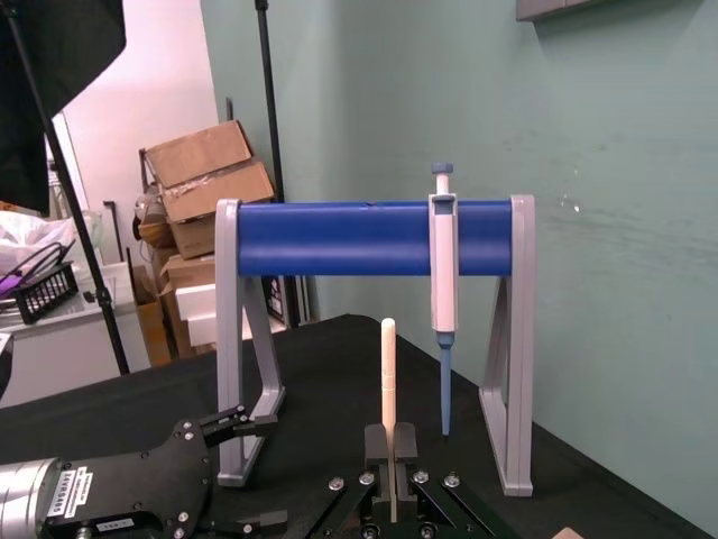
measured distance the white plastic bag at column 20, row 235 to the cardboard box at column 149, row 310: 86cm
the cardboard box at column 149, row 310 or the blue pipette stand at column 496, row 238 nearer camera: The blue pipette stand
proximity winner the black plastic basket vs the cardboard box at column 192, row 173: The black plastic basket
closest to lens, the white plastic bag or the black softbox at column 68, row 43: The black softbox
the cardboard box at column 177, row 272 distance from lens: 161cm
